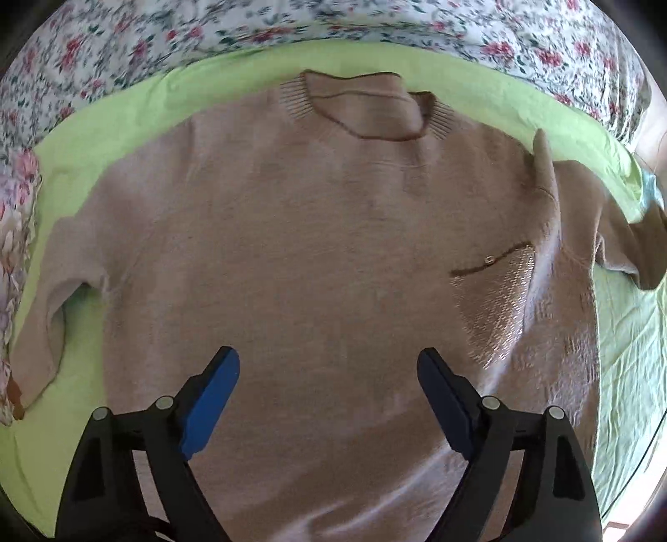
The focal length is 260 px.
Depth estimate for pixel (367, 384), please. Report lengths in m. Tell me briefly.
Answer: Pixel (367, 384) appears at a camera distance of 0.129 m.
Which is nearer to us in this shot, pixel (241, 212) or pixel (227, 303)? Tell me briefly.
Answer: Comparing pixel (241, 212) with pixel (227, 303), the nearer to the camera is pixel (227, 303).
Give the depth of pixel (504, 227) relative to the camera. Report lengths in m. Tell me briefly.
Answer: Along the camera's viewing axis, pixel (504, 227) is 0.171 m out.
